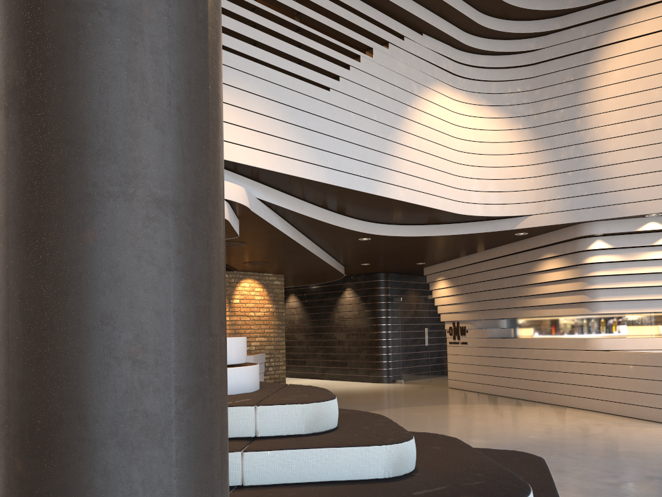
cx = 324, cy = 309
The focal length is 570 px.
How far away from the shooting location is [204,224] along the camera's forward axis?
0.93m

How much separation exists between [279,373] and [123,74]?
37.3 ft

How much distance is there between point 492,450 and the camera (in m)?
4.22

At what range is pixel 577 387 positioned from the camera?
8.80 meters

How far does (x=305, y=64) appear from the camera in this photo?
20.1 ft

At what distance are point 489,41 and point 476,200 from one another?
7.44ft

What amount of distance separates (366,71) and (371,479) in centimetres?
540

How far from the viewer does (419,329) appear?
13431 millimetres

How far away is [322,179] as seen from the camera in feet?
20.1

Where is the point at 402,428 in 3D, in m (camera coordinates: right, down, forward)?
(0.43, 0.66, 3.17)

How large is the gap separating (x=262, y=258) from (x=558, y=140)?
15.8ft

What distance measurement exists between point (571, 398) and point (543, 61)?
505 centimetres

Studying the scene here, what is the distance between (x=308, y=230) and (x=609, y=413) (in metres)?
5.07

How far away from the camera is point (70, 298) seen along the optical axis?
82 cm

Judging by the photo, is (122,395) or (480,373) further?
(480,373)

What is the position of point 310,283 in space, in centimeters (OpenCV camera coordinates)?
(-35, -68, 1467)

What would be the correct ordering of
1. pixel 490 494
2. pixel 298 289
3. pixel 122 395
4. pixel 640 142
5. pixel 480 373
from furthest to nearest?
1. pixel 298 289
2. pixel 480 373
3. pixel 640 142
4. pixel 490 494
5. pixel 122 395

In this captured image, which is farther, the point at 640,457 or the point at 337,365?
the point at 337,365

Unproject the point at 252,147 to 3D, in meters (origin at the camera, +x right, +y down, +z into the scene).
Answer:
(-0.70, -1.57, 5.51)

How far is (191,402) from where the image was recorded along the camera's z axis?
2.93ft

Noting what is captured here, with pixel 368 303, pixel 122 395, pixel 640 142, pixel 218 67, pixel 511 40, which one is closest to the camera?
pixel 122 395

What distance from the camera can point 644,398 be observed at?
24.9 ft
